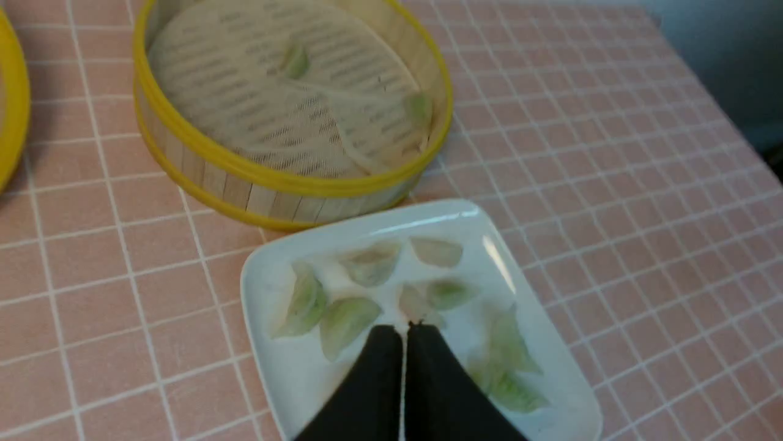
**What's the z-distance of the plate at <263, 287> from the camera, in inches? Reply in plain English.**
Measured from the camera, the plate at <263, 287> is 15.4 inches away.

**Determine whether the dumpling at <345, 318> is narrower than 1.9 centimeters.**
No.

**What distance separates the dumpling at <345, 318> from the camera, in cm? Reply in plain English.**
In this image, the depth of the dumpling at <345, 318> is roughly 40.5 centimeters.

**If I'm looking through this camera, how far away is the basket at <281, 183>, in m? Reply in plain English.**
In camera coordinates, the basket at <281, 183> has a depth of 0.390 meters.

